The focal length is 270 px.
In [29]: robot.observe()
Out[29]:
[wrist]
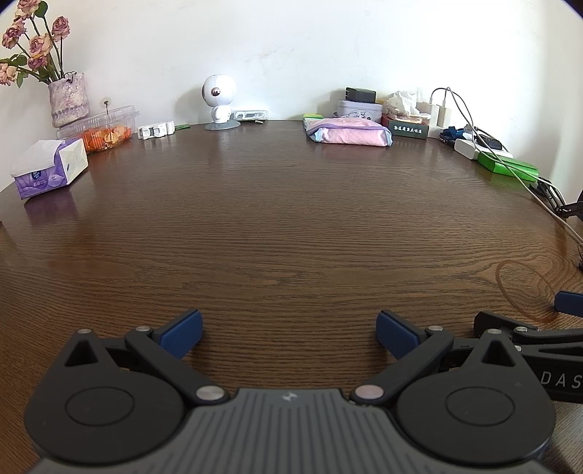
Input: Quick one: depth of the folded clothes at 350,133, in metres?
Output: about 0.452 meters
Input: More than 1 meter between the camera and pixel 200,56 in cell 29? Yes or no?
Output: no
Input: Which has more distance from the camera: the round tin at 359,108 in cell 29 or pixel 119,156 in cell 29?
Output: the round tin at 359,108 in cell 29
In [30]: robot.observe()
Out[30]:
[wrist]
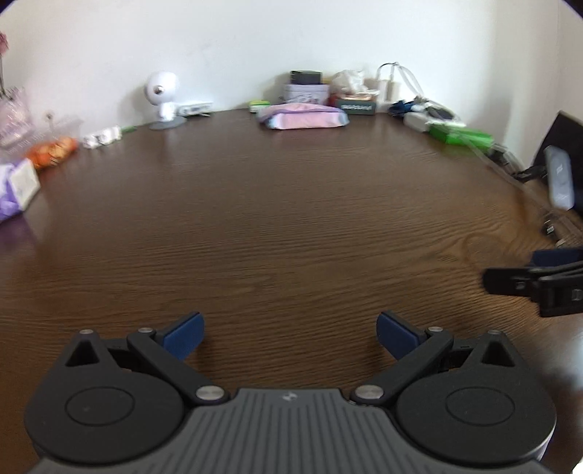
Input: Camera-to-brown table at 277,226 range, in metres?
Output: about 0.239 meters
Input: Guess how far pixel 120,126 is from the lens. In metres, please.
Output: about 0.578 meters
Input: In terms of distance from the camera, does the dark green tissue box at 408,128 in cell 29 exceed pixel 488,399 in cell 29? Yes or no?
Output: yes
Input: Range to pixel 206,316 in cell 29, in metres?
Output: about 0.162 meters
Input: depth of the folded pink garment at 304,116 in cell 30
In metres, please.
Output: about 0.451 meters
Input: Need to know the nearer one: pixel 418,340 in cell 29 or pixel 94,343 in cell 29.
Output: pixel 94,343 in cell 29
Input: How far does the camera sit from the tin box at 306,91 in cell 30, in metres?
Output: about 0.551 meters
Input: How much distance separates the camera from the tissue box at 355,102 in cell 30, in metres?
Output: about 0.550 meters
